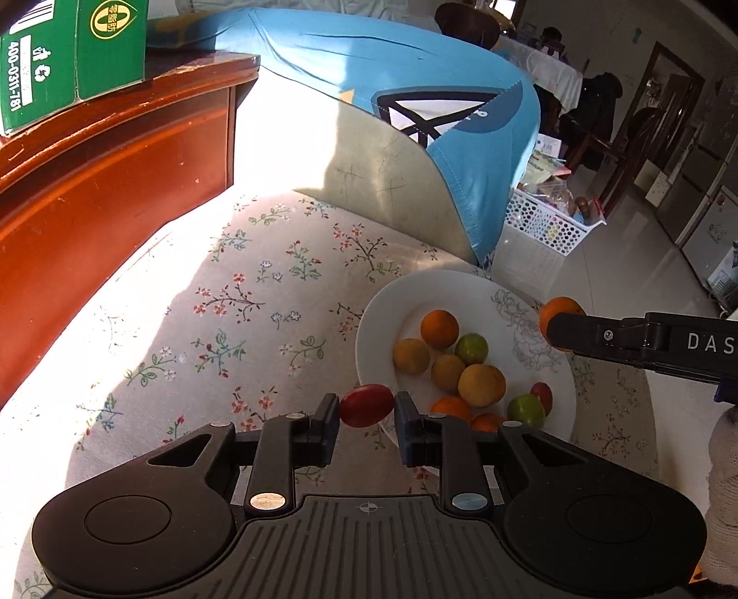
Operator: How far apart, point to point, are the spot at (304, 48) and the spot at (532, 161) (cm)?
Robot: 96.1 centimeters.
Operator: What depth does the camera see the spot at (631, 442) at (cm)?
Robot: 26.6 centimeters.
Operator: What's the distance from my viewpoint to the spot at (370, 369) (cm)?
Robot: 24.5 centimeters.
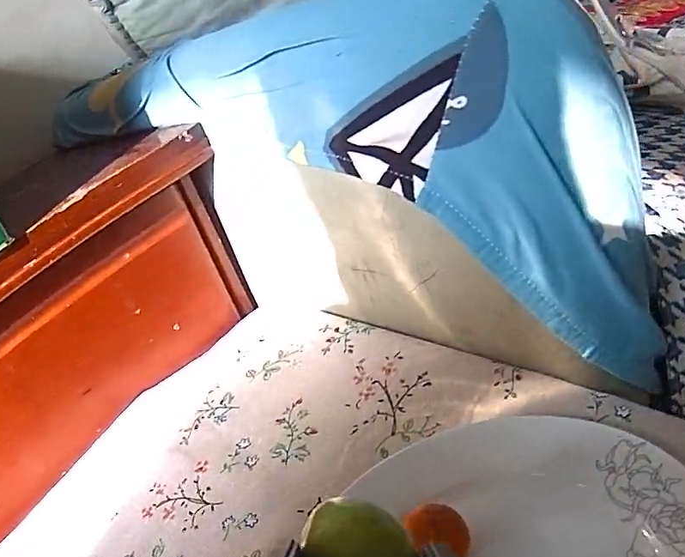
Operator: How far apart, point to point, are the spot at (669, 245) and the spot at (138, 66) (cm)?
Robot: 44.2 centimeters.
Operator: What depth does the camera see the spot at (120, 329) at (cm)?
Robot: 45.6 centimeters.
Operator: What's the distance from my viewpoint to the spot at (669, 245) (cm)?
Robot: 35.8 centimeters.
